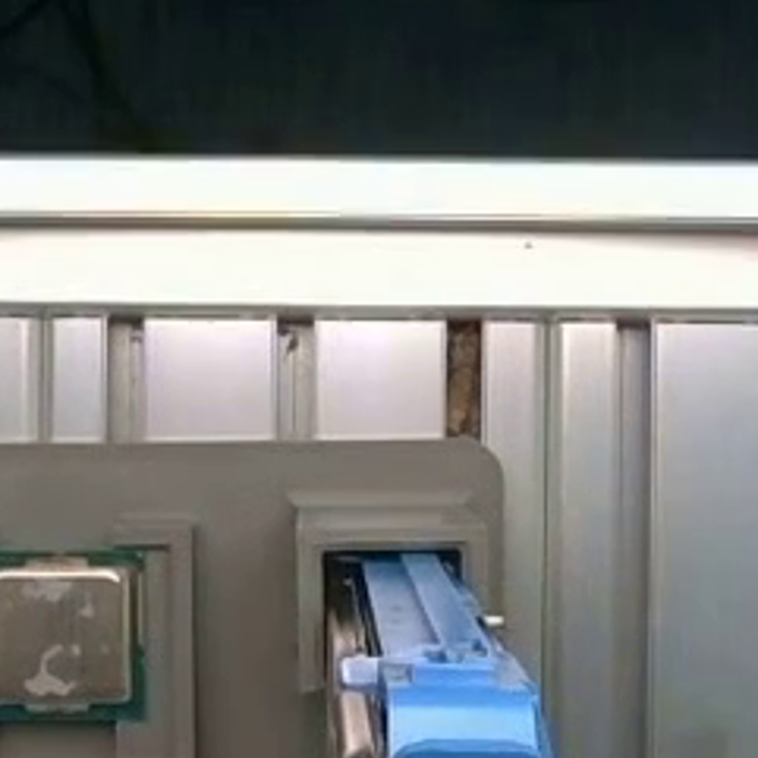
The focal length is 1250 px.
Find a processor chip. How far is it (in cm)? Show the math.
Pixel: (64, 652)
Edge pixels: (61, 555), (61, 715)
Apparent size = 715 − 555 = 160 px
Real size ≈ 3.5 cm
Distance = focal length × real size ÷ apparent size = 1250 × 3.5 ÷ 160 = 27.3 cm
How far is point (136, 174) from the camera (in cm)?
29.1
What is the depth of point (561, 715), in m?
0.291
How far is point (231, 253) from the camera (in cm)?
29.2
